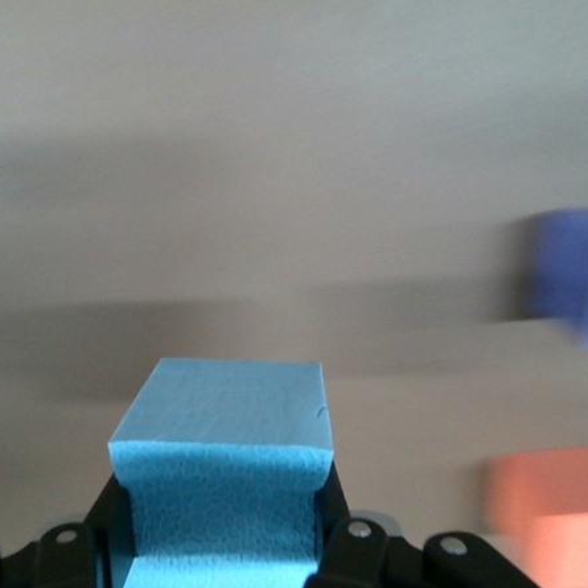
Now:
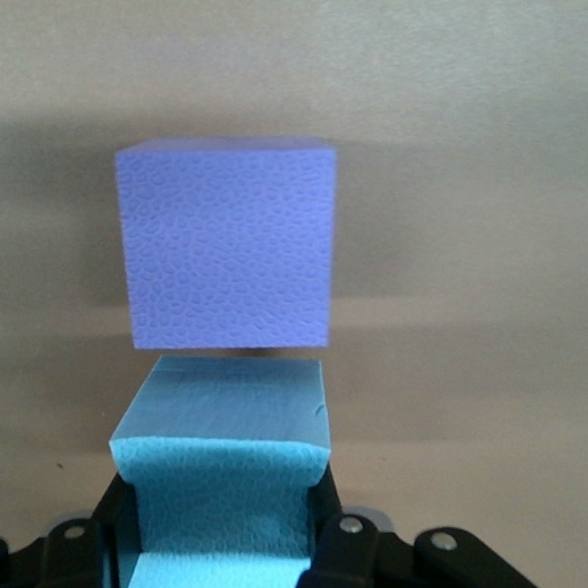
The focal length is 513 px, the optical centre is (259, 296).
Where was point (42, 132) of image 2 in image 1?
[472, 214]
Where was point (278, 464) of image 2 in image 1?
moved
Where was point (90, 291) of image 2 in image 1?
[478, 315]
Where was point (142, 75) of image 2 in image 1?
[544, 177]
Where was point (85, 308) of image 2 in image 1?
[472, 327]
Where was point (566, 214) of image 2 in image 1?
out of view
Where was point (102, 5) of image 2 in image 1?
[528, 136]
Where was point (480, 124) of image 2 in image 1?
out of view
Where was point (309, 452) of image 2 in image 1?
moved
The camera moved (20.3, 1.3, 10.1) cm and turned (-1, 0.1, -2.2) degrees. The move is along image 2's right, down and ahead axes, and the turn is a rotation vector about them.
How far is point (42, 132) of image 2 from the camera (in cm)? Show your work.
In image 1: (472, 214)
Lens distortion: small
With the camera's turn undone = (472, 214) rotated by (1, -0.1, 2.2) degrees = (475, 213)
Disparity in x = 475 - 42 = 433 px
Pixels from centre = 475 - 259 = 216 px
Depth = (focal length * move right - pixels from centre * move ahead) / disparity = (513 * 20.3 - 216 * 10.1) / 433 = (10413.9 - 2181.6) / 433 = 8232.3 / 433 = 19.0 cm
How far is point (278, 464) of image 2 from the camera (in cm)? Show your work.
In image 1: it moved, so can't triangulate
Estimated depth: about 13.6 cm
